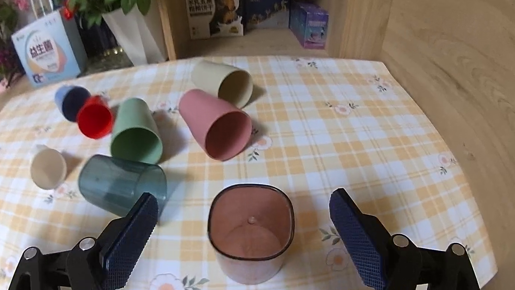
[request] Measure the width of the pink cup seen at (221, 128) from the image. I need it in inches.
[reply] 2.4 in
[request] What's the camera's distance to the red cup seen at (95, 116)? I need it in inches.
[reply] 13.4 in
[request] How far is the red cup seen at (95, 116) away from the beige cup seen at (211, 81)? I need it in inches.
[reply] 8.3 in
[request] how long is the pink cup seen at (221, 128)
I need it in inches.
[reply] 4.5 in
